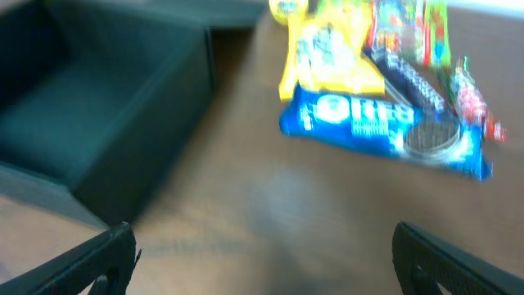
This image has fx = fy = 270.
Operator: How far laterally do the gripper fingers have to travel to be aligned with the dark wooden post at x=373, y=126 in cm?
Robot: The camera can't see the dark wooden post from here.
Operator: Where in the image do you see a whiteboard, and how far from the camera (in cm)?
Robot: I don't see any whiteboard in this image.
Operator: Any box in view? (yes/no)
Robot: yes
